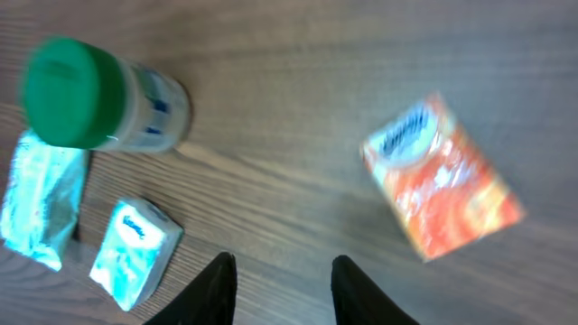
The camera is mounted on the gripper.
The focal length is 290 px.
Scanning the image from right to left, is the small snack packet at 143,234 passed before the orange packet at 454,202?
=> no
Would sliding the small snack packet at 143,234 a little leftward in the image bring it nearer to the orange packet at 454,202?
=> no
